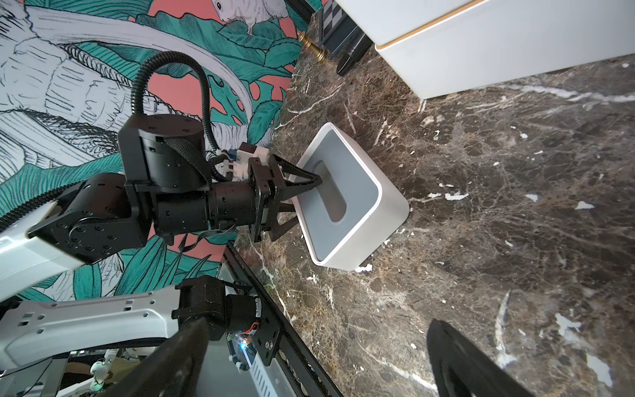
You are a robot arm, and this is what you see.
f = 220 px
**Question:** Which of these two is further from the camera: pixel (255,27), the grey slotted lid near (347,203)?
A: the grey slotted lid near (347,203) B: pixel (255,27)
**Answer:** B

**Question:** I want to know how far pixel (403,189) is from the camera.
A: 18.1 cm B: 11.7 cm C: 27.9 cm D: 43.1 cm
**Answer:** C

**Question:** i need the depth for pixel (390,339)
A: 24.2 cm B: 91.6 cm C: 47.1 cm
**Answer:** A

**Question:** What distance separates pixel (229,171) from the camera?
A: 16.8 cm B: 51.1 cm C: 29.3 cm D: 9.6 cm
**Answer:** C

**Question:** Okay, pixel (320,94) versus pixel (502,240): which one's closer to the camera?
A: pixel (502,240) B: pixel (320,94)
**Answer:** A

